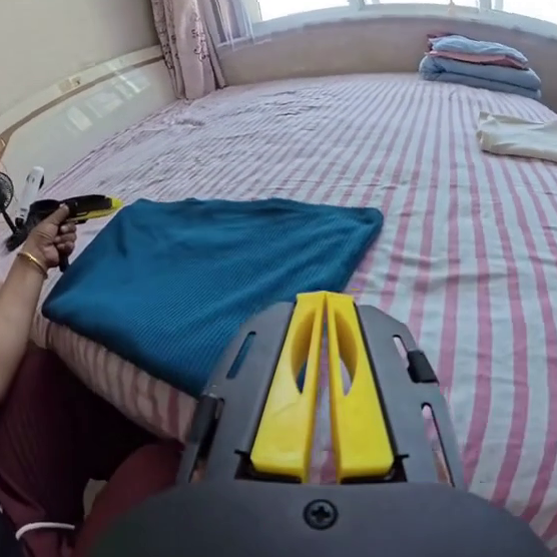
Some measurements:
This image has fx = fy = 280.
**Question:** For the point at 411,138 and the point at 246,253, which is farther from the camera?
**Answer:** The point at 411,138 lies farther out.

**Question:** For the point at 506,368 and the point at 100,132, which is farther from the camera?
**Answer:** The point at 100,132 lies farther out.

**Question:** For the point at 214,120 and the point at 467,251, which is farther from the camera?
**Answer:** The point at 214,120 lies farther out.

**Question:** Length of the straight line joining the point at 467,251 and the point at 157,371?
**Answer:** roughly 44.0 cm

